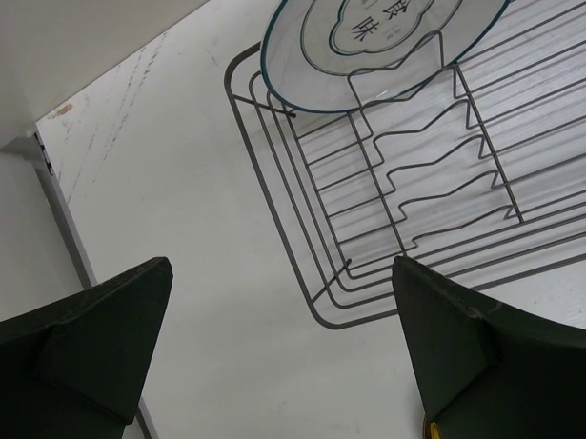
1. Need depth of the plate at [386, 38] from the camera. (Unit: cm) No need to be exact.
Its depth is about 32 centimetres.
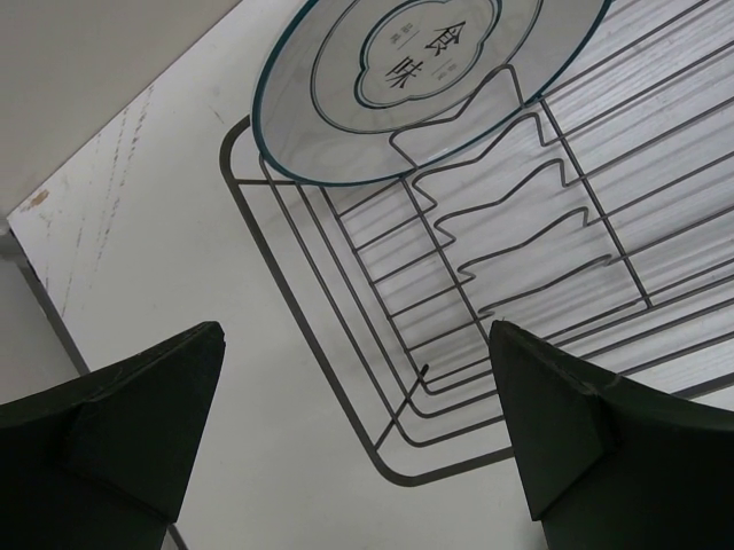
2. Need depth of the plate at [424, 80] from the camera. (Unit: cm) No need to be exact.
Its depth is about 27 centimetres.
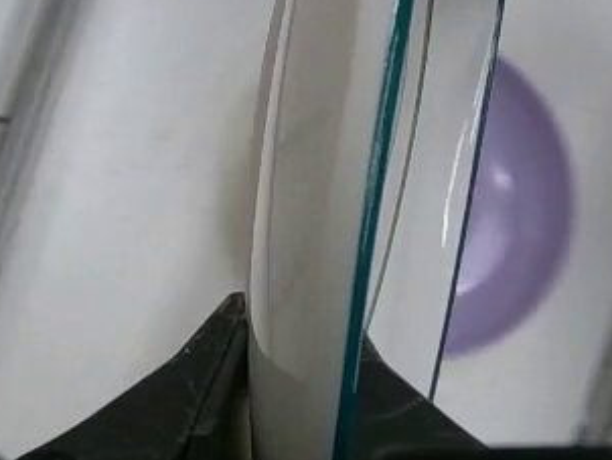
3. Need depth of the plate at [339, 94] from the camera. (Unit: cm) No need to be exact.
Its depth is about 9 centimetres.
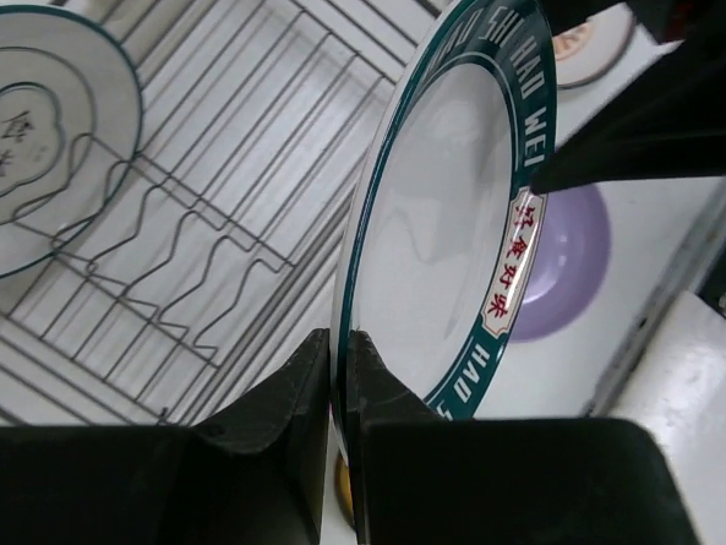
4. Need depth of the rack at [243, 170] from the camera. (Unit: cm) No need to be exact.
Its depth is about 44 centimetres.
